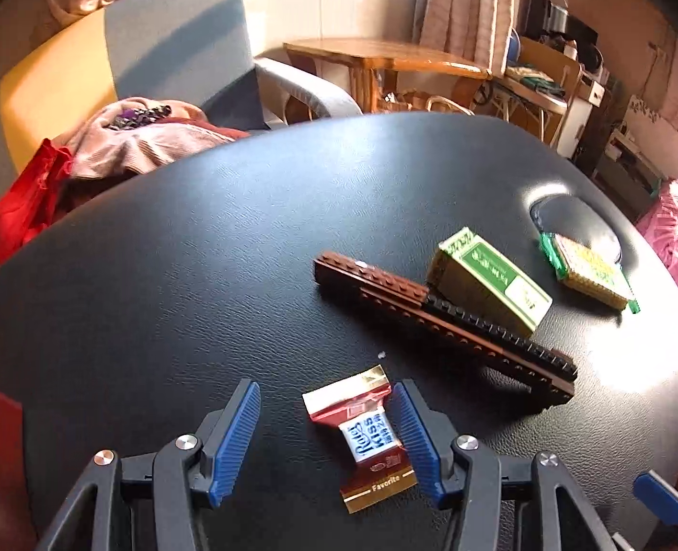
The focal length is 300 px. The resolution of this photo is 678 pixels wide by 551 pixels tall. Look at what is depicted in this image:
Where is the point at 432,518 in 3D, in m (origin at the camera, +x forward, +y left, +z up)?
(0.094, -0.044, -0.107)

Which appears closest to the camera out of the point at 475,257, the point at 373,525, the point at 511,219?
the point at 373,525

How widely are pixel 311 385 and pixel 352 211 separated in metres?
0.133

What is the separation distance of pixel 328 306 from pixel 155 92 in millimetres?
770

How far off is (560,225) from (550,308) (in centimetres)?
12.4

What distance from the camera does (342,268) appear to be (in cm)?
16.0

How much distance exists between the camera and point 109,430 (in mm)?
109

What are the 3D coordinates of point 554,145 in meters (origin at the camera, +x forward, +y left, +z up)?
(1.296, -1.291, 0.817)

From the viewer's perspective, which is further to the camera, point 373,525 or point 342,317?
point 342,317

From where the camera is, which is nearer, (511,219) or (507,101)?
(511,219)

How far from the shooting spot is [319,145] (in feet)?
0.930

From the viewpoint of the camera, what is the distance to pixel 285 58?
2.864 ft

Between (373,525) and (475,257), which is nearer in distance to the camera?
(373,525)

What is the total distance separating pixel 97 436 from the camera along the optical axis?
0.105m

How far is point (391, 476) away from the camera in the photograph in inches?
3.92

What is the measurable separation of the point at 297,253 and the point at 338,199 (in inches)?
2.51

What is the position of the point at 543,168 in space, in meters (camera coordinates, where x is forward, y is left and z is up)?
(0.311, -0.276, 0.153)

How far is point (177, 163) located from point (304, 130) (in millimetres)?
147

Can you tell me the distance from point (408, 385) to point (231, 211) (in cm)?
18.2

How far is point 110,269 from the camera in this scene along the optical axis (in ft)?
0.590

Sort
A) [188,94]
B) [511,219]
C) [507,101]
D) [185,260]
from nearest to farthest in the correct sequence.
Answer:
1. [185,260]
2. [511,219]
3. [188,94]
4. [507,101]

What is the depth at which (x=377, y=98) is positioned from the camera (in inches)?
27.04

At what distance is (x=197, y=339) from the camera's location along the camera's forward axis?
14.8cm
